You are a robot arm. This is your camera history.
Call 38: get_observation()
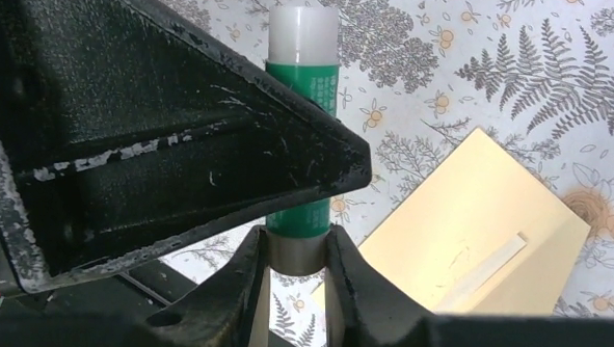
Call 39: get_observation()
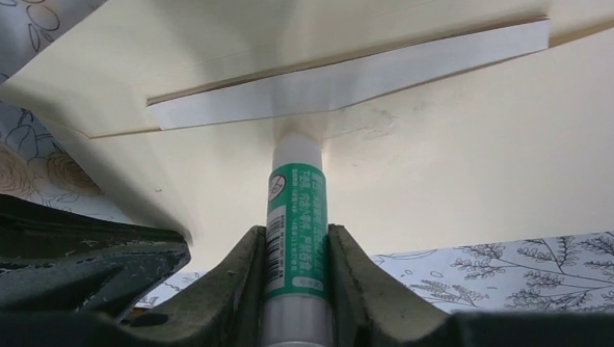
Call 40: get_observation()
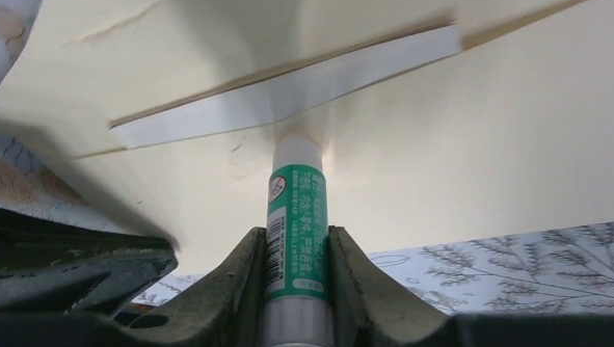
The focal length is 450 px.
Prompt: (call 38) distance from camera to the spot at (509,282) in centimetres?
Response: 39.6

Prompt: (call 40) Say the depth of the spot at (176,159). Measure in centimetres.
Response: 18.1

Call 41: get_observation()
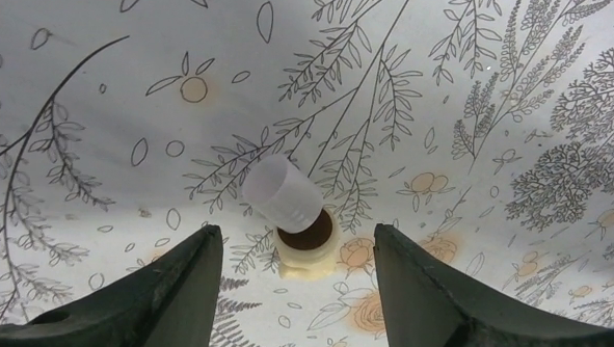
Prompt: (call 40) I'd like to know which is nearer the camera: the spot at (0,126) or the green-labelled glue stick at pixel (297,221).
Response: green-labelled glue stick at pixel (297,221)

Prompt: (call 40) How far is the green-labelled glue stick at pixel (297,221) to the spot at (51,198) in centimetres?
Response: 15.0

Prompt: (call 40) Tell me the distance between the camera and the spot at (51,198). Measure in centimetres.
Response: 21.6

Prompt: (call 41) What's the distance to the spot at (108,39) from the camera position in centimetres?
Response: 11.9

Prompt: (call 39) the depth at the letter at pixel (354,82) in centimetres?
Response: 14.5

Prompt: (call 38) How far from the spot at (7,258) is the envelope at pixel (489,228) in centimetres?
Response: 38.7

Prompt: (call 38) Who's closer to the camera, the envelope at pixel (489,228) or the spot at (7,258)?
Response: spot at (7,258)

